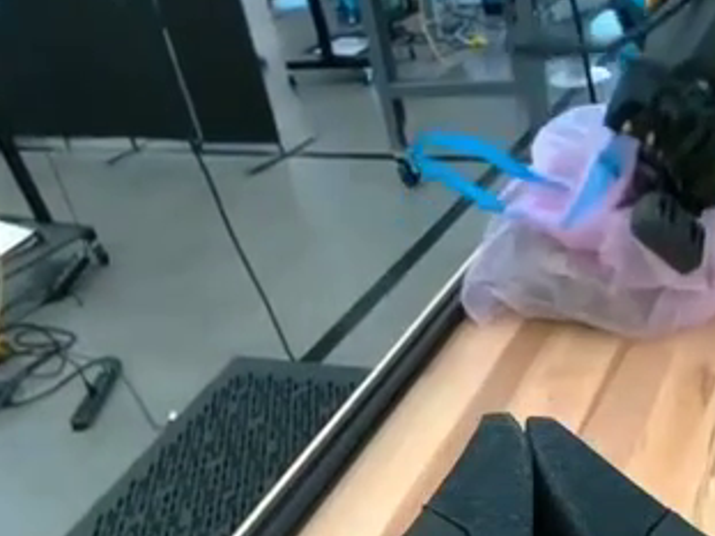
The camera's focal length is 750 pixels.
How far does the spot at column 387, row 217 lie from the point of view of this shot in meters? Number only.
2.78
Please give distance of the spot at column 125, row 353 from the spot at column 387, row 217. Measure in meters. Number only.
1.01
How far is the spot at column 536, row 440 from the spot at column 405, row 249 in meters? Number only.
2.44
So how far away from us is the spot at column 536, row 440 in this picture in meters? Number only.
0.09
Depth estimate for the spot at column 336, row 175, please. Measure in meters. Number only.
3.26
